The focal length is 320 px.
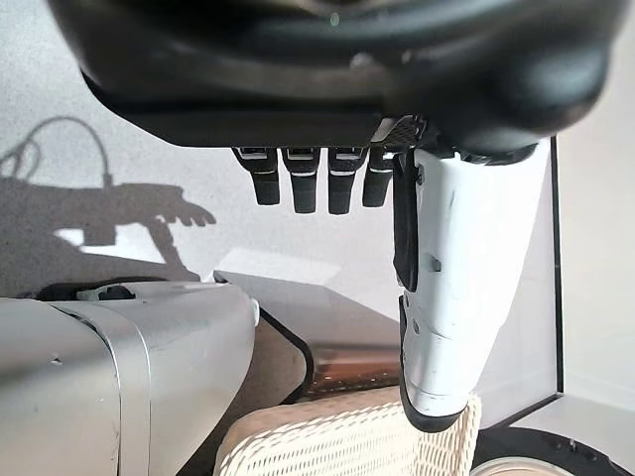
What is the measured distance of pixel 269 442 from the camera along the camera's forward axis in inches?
8.87

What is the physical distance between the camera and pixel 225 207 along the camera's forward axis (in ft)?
2.020

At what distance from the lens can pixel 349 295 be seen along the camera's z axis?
799mm

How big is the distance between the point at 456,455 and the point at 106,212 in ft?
1.937

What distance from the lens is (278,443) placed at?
0.228 m

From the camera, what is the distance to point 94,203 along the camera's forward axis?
0.491 m

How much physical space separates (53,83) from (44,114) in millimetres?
48

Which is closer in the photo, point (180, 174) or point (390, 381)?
point (390, 381)

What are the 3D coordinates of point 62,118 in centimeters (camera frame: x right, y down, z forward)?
(-39.0, -17.0, 47.0)

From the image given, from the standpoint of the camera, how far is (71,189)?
1.558 ft

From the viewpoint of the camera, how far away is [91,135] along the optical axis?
1.610 ft

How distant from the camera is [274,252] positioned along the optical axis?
2.218 feet

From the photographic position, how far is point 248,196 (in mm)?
644

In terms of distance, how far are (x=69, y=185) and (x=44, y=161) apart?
4.4 centimetres

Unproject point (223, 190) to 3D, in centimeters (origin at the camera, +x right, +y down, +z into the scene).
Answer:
(-19.7, -8.2, 61.3)

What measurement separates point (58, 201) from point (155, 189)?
13.0 centimetres

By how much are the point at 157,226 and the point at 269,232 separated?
210 millimetres

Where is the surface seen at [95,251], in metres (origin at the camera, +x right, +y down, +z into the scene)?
(-0.353, 0.027, 0.490)

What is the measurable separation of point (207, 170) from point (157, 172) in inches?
3.37
